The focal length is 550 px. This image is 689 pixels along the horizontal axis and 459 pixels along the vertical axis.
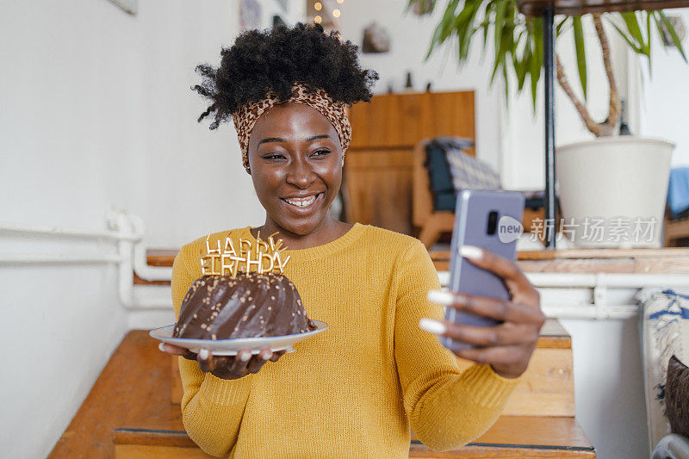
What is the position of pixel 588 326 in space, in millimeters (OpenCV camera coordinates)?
(794, 316, 1781)

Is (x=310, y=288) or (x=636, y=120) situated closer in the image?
(x=310, y=288)

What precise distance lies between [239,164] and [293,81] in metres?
2.08

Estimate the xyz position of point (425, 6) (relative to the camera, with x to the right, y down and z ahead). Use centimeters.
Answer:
(33, -93, 228)

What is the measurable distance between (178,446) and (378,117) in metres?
4.01

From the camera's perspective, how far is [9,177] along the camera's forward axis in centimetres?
132

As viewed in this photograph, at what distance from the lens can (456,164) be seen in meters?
3.70

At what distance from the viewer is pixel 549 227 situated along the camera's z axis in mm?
1867

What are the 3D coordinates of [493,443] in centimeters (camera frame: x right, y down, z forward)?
(36, 52, 133)

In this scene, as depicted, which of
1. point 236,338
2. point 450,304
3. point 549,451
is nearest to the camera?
point 450,304

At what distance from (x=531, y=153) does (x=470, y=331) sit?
17.9 ft

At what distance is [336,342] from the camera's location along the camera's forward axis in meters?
1.07

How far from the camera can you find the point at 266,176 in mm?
1055

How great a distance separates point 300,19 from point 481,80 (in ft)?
7.61

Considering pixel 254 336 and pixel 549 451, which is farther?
pixel 549 451

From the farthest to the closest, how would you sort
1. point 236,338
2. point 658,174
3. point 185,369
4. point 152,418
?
1. point 658,174
2. point 152,418
3. point 185,369
4. point 236,338

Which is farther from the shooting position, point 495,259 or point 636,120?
point 636,120

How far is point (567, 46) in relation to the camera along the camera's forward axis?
5.66 metres

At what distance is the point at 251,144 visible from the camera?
3.61 ft

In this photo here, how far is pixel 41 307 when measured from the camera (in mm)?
1436

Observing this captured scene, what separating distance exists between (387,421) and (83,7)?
1455mm

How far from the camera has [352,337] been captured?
1.07m

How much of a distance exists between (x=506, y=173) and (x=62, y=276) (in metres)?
4.86
